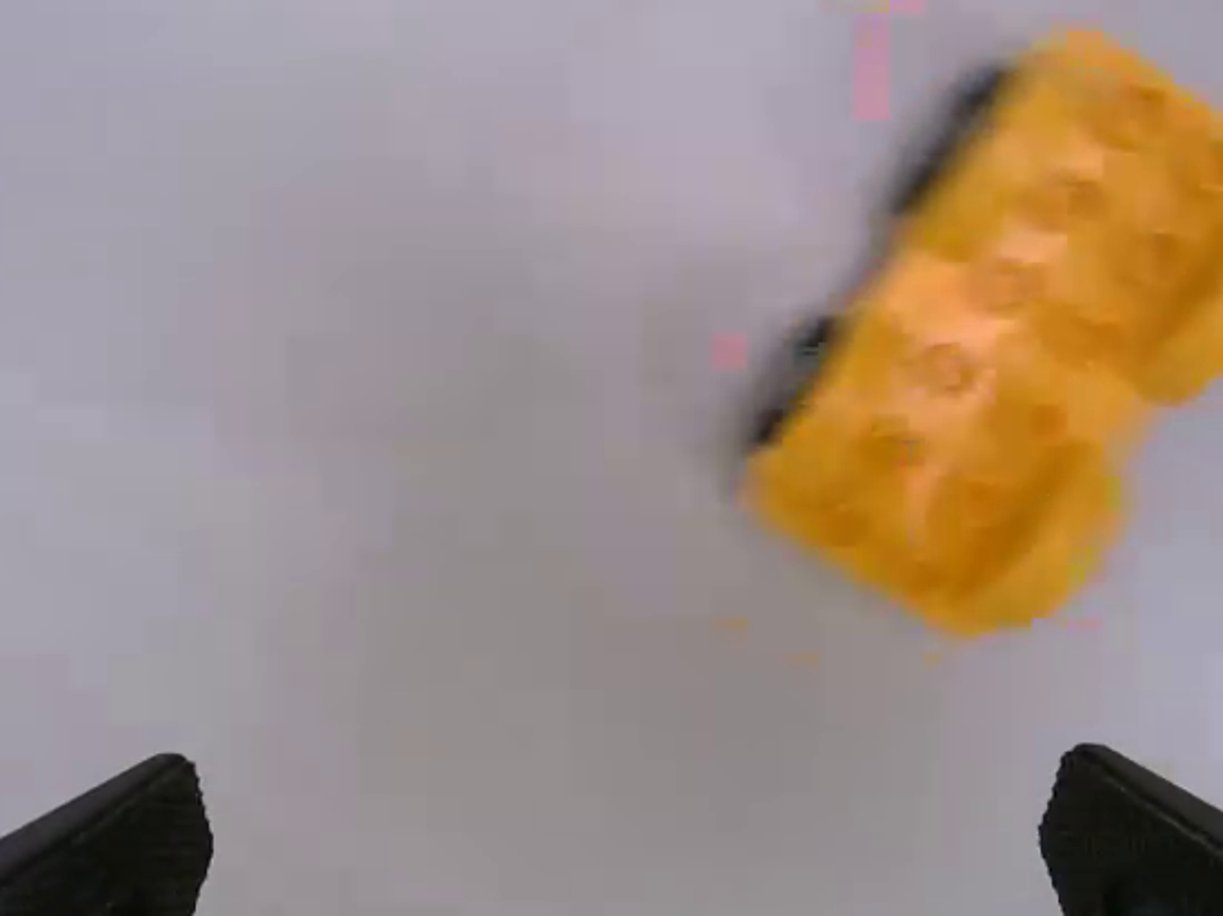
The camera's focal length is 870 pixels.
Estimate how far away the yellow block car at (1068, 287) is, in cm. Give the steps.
Real size ≈ 9.6 cm
Edges: (873, 588), (1192, 98)
Apparent size = √((1192 − 873)² + (588 − 98)²) = 585 px
Depth = focal length × real size / apparent size = 870 × 9.6 / 585 = 14.3 cm
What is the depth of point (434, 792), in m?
0.197
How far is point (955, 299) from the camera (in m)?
0.146
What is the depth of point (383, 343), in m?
0.177
